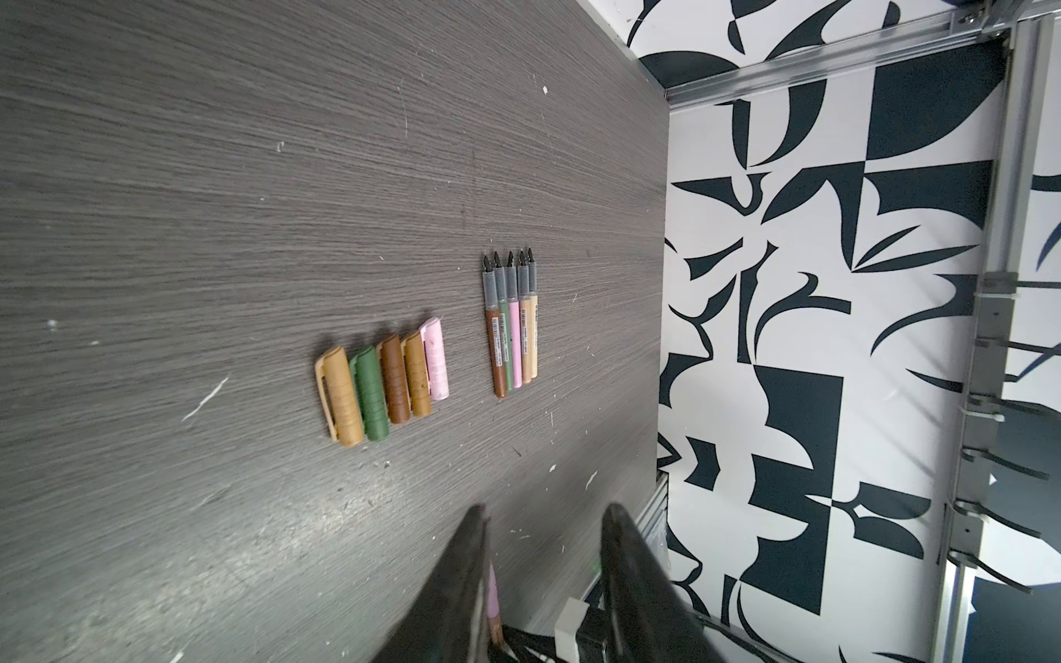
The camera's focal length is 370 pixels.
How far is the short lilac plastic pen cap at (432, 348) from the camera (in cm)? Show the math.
Physical span: about 5.9 cm
Edge pixels: (429, 319), (440, 400)
Span in pixels = sqrt((440 - 429)^2 + (400 - 319)^2) = 82 px
Distance from the camera = focal length * physical span / span in pixels = 370 * 5.9 / 82 = 26.6 cm
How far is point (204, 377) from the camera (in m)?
0.179
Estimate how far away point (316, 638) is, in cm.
23.0
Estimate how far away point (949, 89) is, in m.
0.524
